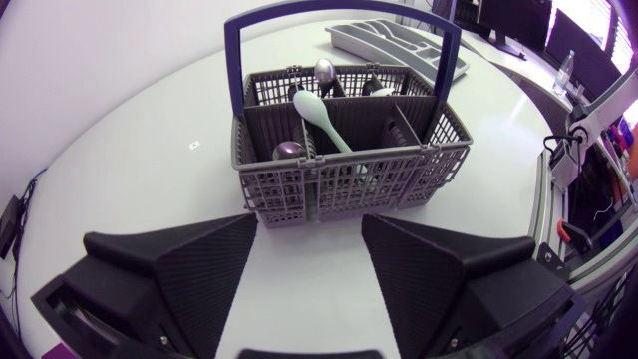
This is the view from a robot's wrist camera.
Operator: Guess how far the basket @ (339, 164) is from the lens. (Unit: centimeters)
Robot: 17.2 cm
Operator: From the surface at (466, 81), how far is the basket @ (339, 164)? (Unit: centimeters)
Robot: 57.1 cm
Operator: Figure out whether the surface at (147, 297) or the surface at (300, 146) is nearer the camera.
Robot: the surface at (147, 297)
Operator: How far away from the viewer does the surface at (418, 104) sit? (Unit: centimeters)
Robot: 22.4 cm
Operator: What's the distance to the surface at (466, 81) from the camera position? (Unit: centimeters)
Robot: 49.2 cm
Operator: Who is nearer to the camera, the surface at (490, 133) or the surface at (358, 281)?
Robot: the surface at (358, 281)
